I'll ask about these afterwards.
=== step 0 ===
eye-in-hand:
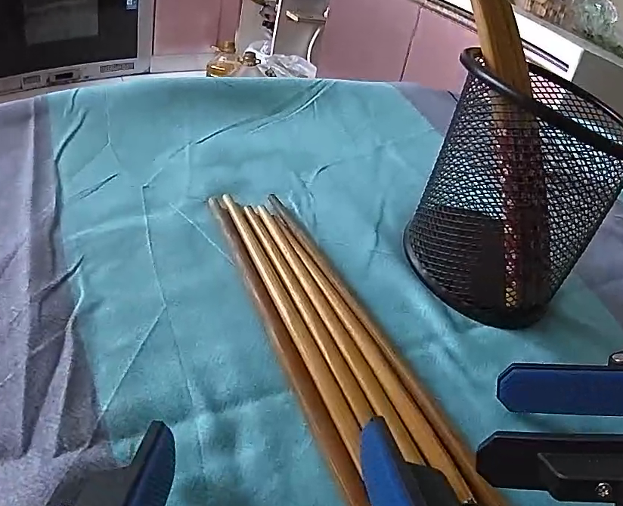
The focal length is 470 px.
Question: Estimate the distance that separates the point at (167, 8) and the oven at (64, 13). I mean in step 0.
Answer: ~50.4 cm.

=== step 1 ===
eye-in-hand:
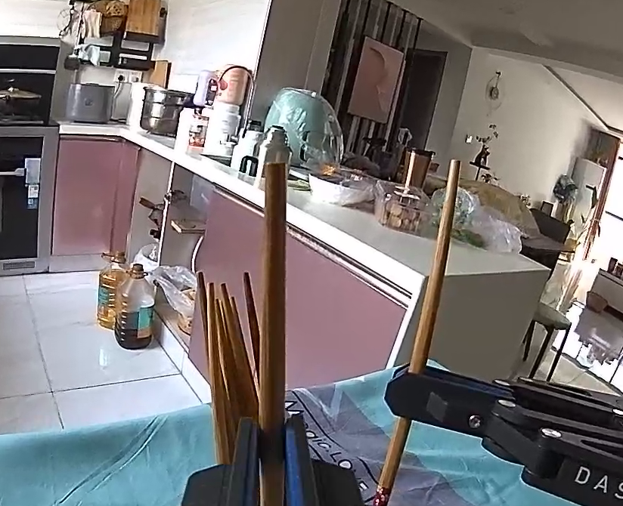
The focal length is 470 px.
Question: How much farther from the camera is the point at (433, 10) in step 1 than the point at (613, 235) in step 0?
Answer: 349.0 cm.

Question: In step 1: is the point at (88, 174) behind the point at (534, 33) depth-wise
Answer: No.

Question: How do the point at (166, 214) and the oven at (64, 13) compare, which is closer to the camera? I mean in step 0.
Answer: The point at (166, 214).

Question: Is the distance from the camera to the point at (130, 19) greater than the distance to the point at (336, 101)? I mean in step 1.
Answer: No.

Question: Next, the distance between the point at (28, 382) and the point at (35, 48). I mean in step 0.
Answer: ~233.1 cm.

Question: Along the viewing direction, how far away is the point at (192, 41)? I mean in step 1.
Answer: ~228.4 cm.

